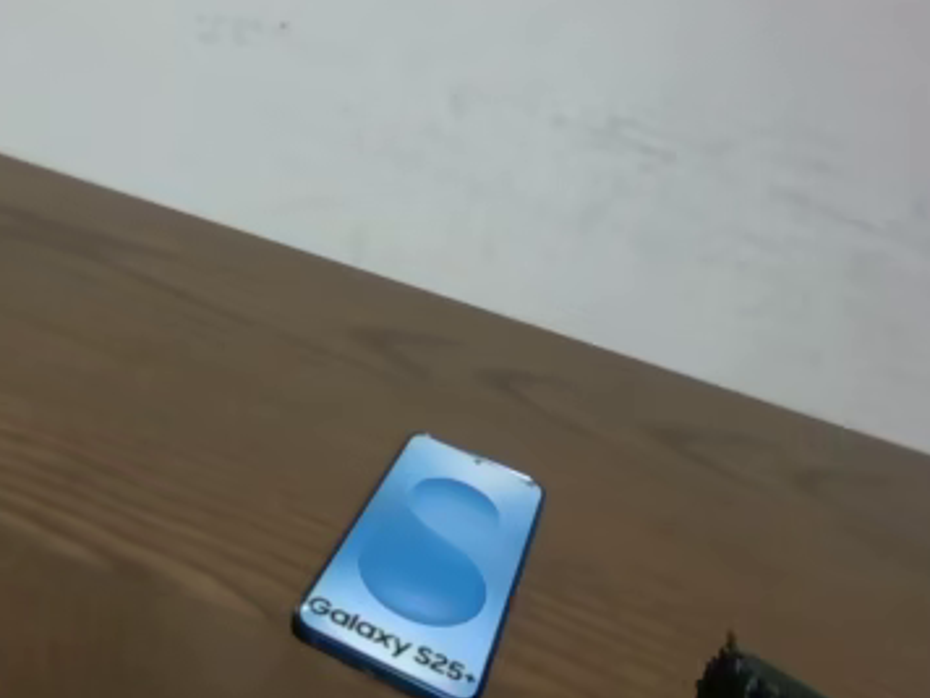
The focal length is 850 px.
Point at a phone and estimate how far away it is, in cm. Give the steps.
Position in the image: (403, 607)
Endpoints: (350, 525), (509, 605)
Apparent size = sqrt((509 - 350)^2 + (605 - 525)^2) = 178 px
True size ≈ 7.4 cm
Distance = focal length * true size / apparent size = 850 * 7.4 / 178 = 35.3 cm
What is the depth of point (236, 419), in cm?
42.6
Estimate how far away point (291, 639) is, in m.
0.32
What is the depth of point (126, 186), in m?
0.62
